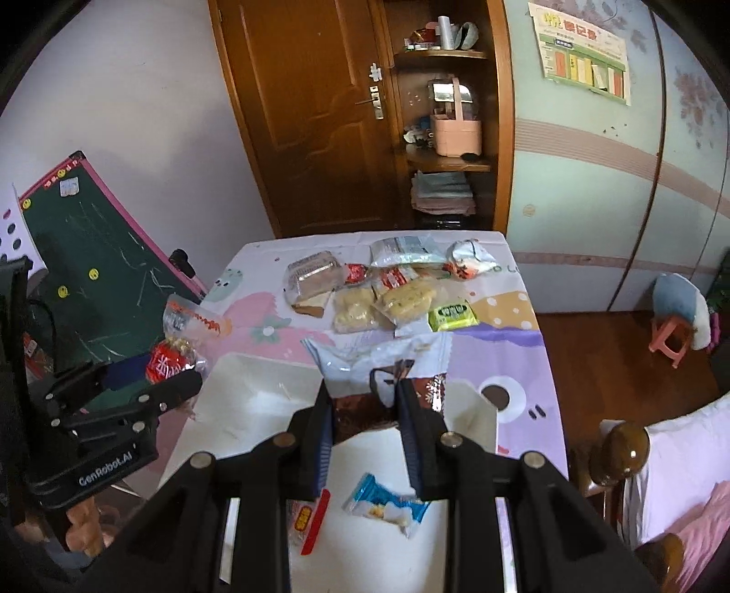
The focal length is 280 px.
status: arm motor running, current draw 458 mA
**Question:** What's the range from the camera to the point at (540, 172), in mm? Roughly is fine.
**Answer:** 726 millimetres

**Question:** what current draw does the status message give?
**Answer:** 458 mA

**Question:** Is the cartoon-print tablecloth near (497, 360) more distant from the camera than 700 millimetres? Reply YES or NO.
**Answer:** NO

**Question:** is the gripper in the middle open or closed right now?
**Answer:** it's closed around a shiny snack packet.

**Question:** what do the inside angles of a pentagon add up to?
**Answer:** the inside angles of a pentagon add up to 540 degrees.

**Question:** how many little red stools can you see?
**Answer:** just one

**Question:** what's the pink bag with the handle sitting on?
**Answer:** a wooden shelf by the door

